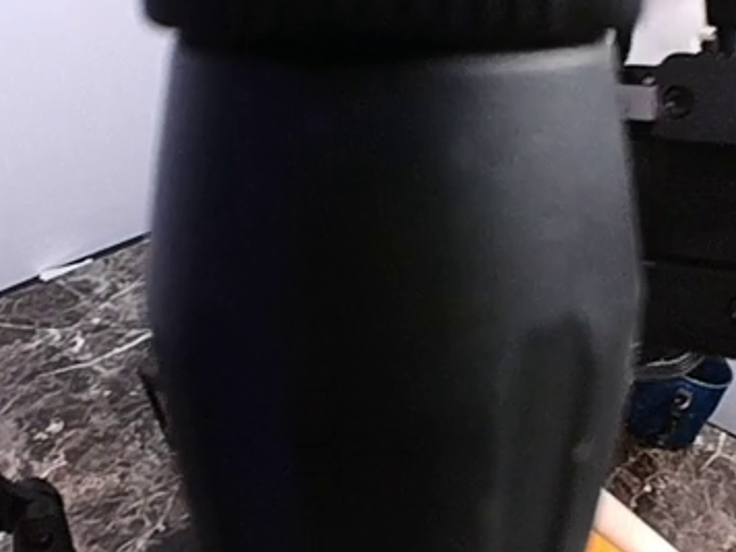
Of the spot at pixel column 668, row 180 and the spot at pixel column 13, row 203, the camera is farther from the spot at pixel column 13, row 203.
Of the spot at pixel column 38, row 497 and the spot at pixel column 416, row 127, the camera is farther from the spot at pixel column 38, row 497.
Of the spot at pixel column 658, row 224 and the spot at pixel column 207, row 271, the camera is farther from the spot at pixel column 658, row 224.
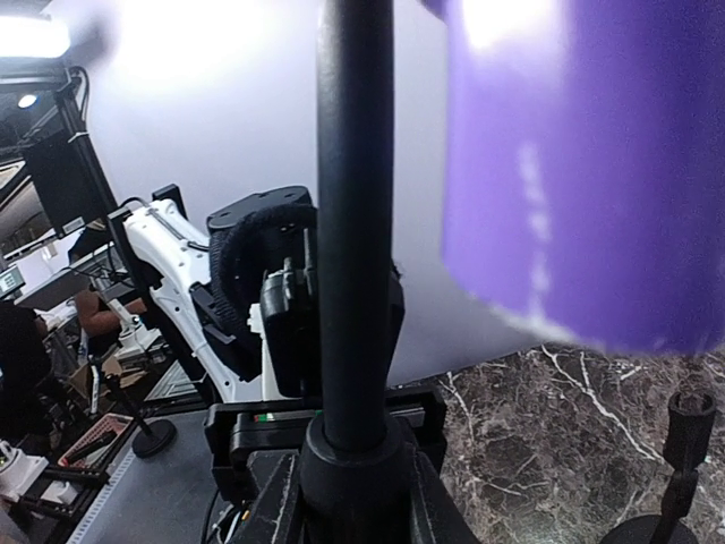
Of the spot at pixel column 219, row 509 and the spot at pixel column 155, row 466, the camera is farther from the spot at pixel column 155, row 466.
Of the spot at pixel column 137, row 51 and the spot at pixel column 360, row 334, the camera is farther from the spot at pixel column 137, row 51.
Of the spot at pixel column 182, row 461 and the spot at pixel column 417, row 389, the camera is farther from the spot at pixel column 182, row 461.
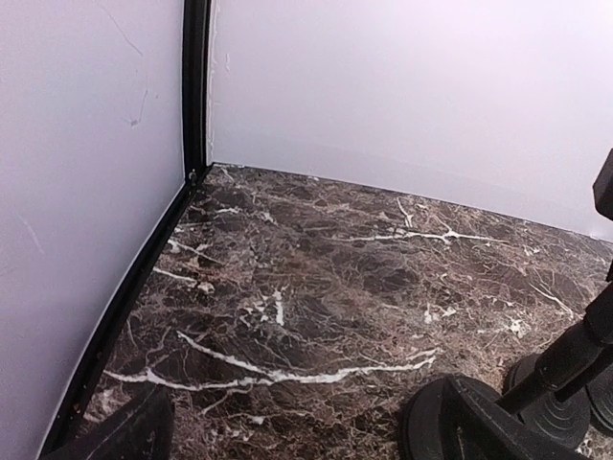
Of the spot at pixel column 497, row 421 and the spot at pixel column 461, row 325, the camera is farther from the spot at pixel column 461, row 325.
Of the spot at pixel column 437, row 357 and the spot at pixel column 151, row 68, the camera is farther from the spot at pixel column 151, row 68.
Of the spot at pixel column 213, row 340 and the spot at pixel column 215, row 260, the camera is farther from the spot at pixel column 215, row 260.
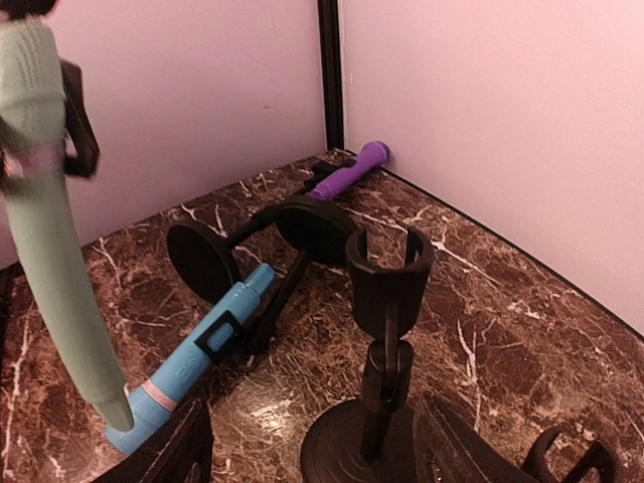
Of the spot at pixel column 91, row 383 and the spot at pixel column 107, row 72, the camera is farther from the spot at pixel column 107, row 72.
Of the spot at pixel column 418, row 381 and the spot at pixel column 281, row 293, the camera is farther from the spot at pixel column 281, row 293.
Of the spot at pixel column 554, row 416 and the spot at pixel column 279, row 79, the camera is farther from the spot at pixel column 279, row 79.
